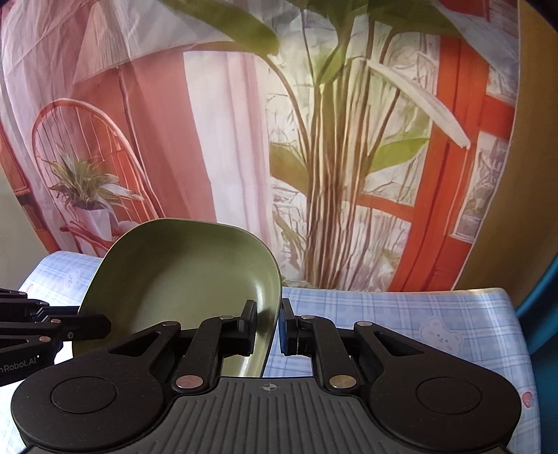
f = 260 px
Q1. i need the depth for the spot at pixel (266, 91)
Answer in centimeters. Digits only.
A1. 26.0

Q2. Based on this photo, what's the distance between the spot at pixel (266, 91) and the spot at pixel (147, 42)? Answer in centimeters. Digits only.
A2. 17.6

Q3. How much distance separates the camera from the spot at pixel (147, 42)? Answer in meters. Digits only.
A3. 0.233

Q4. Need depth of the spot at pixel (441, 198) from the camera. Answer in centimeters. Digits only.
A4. 27.2

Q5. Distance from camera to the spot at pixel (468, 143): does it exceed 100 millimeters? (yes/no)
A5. Yes

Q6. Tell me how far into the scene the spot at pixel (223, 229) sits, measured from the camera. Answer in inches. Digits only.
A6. 7.4

